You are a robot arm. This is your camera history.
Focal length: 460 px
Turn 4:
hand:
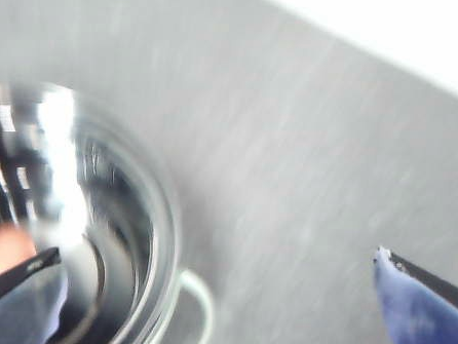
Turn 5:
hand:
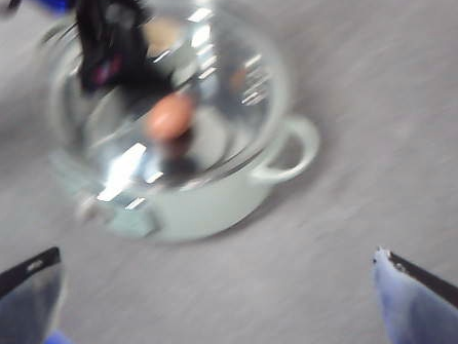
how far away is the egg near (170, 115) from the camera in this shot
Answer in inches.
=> 18.9
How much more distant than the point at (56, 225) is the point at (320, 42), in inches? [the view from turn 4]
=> 10.8
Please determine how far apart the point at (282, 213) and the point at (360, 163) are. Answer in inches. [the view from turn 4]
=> 5.3
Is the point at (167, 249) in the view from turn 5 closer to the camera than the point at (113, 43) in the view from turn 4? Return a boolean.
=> True
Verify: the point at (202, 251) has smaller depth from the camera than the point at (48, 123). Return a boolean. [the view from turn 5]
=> False
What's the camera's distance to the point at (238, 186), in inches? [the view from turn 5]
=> 16.4
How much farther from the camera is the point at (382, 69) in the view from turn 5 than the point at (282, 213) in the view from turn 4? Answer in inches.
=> 4.1
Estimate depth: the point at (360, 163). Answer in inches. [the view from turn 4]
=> 22.8
